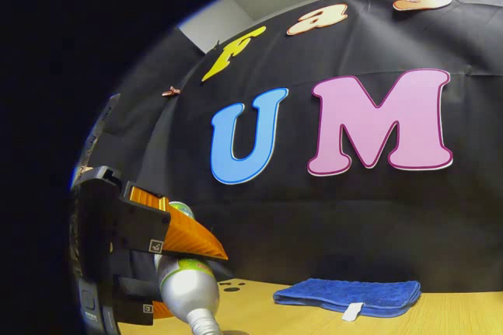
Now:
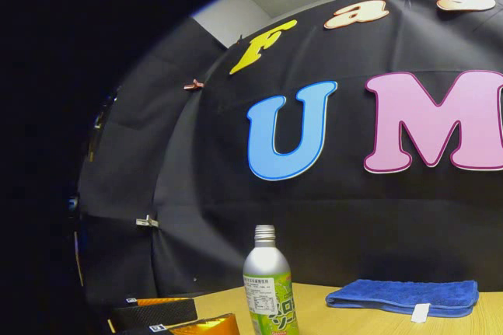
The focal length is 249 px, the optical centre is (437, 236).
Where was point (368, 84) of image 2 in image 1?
[315, 89]
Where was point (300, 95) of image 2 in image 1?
[256, 102]
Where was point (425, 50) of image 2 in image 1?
[373, 52]
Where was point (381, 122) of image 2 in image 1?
[324, 126]
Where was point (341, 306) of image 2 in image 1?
[285, 303]
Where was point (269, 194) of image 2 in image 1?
[229, 197]
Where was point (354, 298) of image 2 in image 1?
[298, 296]
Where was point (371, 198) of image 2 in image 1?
[317, 200]
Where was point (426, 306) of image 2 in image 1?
[359, 305]
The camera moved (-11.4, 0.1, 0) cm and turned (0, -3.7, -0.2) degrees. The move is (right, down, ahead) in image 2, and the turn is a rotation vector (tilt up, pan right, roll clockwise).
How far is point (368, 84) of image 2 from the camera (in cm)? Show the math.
In image 1: (315, 89)
Lens distortion: too large to triangulate
Estimated depth ≈ 52.7 cm
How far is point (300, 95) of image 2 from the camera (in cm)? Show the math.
In image 1: (256, 102)
Lens distortion: too large to triangulate
Estimated depth ≈ 52.2 cm
